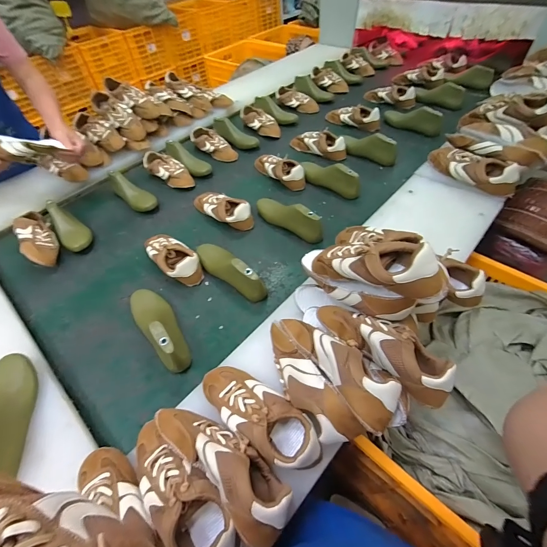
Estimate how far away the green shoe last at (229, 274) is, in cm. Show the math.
Edges: (196, 248), (267, 295)
Physical span across the line of sight ~ 20.4 cm
Span in the image = sqrt((267 - 196)**2 + (295 - 248)**2) = 85 px
Focal length ~ 300 px
Depth = focal length * physical span / span in the image = 300 * 20.4 / 85 = 72.0 cm
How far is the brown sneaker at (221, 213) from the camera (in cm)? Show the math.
Edges: (195, 199), (254, 225)
Physical span across the line of sight ~ 19.2 cm
Span in the image = sqrt((254 - 195)**2 + (225 - 199)**2) = 64 px
Depth = focal length * physical span / span in the image = 300 * 19.2 / 64 = 90.0 cm
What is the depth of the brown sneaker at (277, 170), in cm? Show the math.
Edges: (257, 158), (305, 185)
Physical span across the line of sight ~ 18.5 cm
Span in the image = sqrt((305 - 257)**2 + (185 - 158)**2) = 55 px
Depth = focal length * physical span / span in the image = 300 * 18.5 / 55 = 100.9 cm
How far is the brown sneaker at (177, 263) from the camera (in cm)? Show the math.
Edges: (146, 240), (203, 278)
Physical span across the line of sight ~ 17.7 cm
Span in the image = sqrt((203 - 146)**2 + (278 - 240)**2) = 69 px
Depth = focal length * physical span / span in the image = 300 * 17.7 / 69 = 77.0 cm
